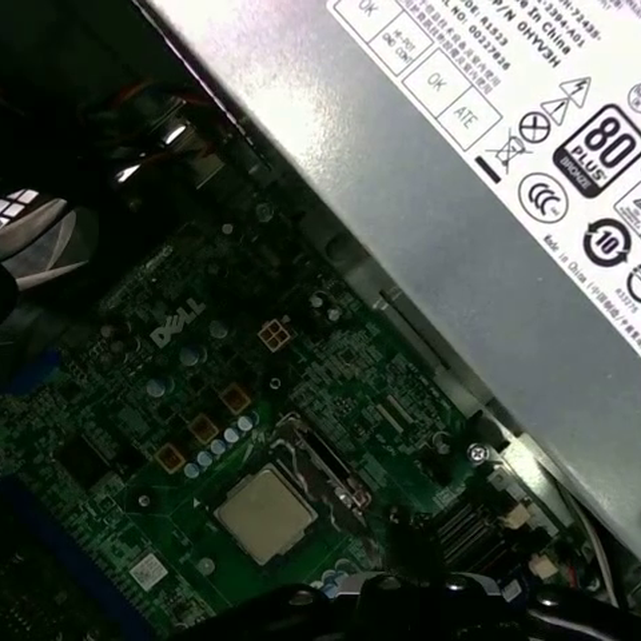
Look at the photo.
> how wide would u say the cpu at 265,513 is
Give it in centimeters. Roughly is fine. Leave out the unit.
3
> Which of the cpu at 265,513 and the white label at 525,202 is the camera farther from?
cpu
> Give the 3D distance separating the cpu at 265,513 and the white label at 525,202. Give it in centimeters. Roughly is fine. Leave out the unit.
18
